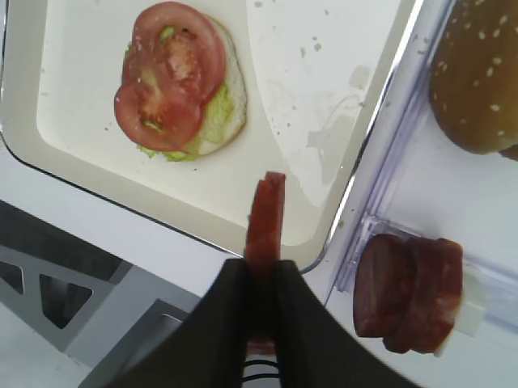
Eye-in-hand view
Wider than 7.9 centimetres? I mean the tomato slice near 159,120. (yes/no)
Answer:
No
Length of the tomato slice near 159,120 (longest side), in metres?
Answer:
0.056 metres
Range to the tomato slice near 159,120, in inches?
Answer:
9.8 inches
